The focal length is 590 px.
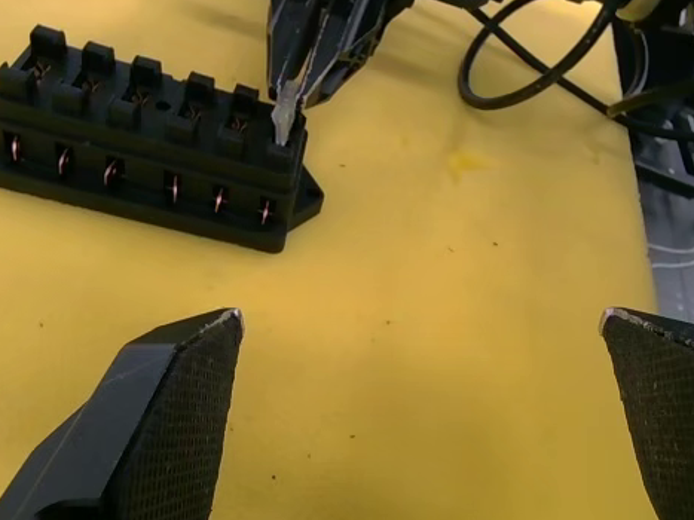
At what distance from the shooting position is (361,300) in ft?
0.640

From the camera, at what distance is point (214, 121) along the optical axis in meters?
0.187

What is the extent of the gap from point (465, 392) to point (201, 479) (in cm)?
11.5

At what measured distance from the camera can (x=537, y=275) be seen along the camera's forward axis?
0.221 m

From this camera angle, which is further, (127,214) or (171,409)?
(127,214)

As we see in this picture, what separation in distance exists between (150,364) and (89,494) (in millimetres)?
20

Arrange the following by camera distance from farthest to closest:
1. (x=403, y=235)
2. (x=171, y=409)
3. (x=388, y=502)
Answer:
(x=403, y=235)
(x=388, y=502)
(x=171, y=409)

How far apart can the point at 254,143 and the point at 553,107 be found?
0.189 metres

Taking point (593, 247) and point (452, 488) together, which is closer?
point (452, 488)

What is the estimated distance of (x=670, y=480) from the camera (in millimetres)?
79

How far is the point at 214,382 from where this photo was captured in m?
0.090

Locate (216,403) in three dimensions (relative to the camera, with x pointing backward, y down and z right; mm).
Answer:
(-89, 22, -20)

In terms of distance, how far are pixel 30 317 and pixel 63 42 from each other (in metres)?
0.085

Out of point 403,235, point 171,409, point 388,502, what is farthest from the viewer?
point 403,235

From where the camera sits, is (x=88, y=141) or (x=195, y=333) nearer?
(x=195, y=333)

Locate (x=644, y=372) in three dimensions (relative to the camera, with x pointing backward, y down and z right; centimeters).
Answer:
(-8.9, 1.7, 4.6)

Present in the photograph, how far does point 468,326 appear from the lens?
19.8 cm

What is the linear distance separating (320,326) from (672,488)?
12.0 cm

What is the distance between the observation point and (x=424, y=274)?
208 mm

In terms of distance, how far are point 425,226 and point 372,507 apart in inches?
4.33

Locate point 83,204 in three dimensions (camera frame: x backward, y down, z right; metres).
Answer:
(-0.186, -0.018, -0.083)

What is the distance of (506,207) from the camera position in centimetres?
24.3

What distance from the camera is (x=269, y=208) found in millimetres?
188
